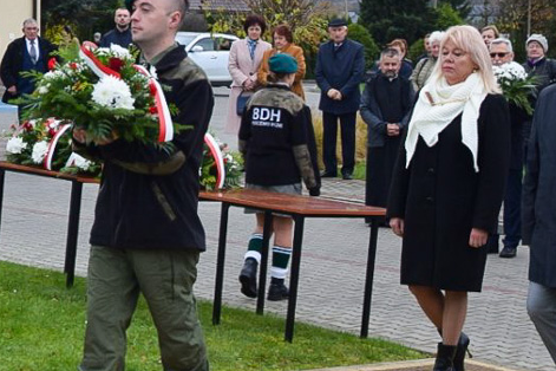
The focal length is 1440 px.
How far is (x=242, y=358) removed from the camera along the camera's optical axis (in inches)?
339

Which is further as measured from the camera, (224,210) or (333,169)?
(333,169)

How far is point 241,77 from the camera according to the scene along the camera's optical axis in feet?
62.5

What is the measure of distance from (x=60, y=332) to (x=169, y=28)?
9.30ft

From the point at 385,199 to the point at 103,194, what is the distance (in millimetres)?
9397

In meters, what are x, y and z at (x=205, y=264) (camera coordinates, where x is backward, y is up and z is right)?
(-12.85, -0.70, -0.64)

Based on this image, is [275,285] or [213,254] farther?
[213,254]

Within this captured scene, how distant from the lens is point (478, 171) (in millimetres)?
7779

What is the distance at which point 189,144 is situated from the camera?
6484 millimetres

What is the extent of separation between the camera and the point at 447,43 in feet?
26.1

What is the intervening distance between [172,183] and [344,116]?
1376cm

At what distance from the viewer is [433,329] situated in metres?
10.4

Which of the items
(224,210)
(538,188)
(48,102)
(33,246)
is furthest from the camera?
(33,246)

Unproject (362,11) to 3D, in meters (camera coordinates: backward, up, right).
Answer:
(-78.43, 9.48, 4.63)

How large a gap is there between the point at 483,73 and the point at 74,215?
370cm

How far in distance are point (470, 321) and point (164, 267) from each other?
479cm

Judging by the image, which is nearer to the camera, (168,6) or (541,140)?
(168,6)

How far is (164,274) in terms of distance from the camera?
6.52 metres

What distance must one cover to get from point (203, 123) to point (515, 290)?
256 inches

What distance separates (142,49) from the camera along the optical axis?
22.0ft

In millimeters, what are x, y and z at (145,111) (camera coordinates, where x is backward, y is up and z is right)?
(-6303, 324, -580)

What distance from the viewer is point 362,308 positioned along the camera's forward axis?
10.1 meters

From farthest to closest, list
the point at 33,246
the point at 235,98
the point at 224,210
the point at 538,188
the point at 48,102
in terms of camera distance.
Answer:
the point at 235,98, the point at 33,246, the point at 224,210, the point at 538,188, the point at 48,102
